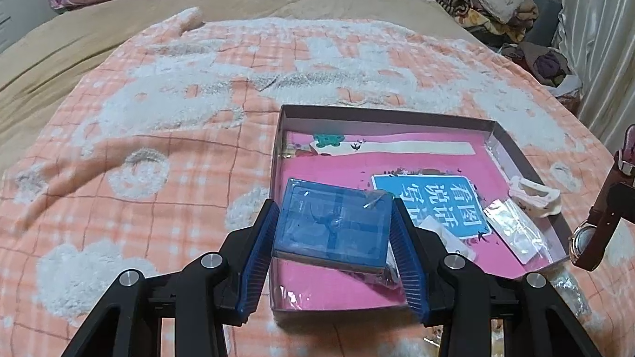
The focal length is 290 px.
1. Please check if the small blue cube-shaped box's width goes beyond 2 cm.
A. No
B. Yes
B
